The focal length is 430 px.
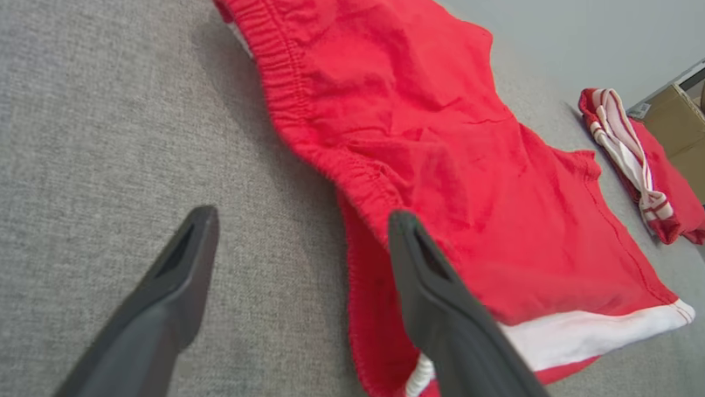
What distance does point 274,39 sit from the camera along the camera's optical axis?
0.546 ft

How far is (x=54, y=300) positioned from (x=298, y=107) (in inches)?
4.28

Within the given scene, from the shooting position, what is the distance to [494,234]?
0.234 metres

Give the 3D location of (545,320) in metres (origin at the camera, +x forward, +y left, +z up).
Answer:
(0.223, -0.093, -0.060)

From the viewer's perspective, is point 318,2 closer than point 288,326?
No

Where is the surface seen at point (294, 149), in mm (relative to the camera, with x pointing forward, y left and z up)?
(164, 23, 19)

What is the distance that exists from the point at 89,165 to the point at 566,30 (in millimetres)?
974

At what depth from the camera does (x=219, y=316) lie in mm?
132

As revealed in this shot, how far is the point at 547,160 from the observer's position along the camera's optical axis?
31.4cm

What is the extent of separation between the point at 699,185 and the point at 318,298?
4.295ft

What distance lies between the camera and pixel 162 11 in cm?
17.2

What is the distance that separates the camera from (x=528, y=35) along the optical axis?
35.23 inches

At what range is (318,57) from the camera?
17.5 cm

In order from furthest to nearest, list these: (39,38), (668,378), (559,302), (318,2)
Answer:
1. (668,378)
2. (559,302)
3. (318,2)
4. (39,38)

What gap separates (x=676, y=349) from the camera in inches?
13.59

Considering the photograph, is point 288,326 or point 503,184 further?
point 503,184

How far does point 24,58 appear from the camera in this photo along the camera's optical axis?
4.84 inches

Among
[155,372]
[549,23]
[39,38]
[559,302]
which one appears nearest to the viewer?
[155,372]

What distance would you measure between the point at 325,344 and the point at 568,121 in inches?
15.43

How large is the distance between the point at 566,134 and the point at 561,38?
600 millimetres

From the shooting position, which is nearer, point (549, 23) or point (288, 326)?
point (288, 326)

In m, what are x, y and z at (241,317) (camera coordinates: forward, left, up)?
(0.136, 0.036, -0.039)
